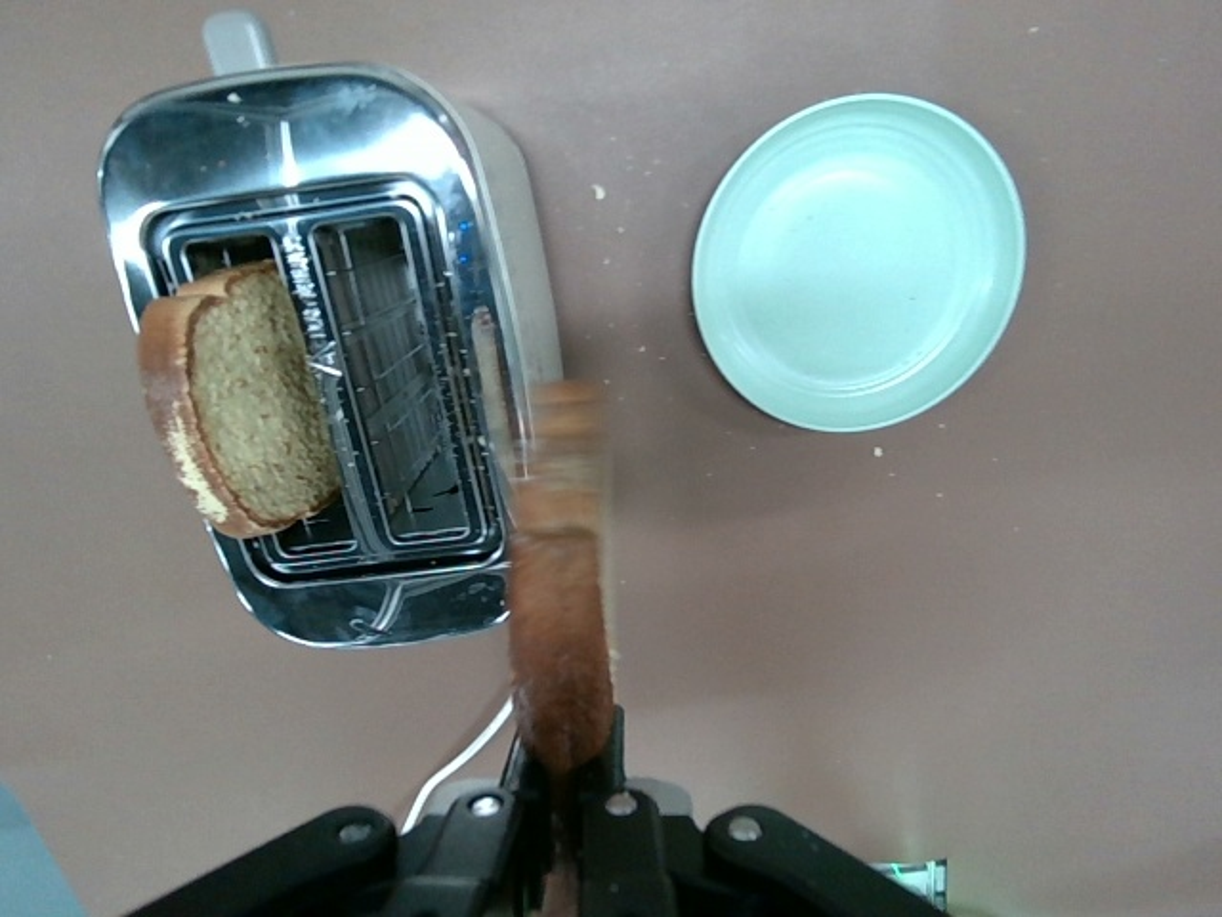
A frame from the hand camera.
Pick the farther one: the toaster at (388, 201) or the mint-green plate at (863, 239).
The mint-green plate.
Does the width of the mint-green plate at (863, 239) exceed 80 millimetres?
Yes.
What's the distance from my viewpoint to the slice at (231, 392)? No need to be exact. Write numbers in words.
Two hundred eighty-one millimetres.
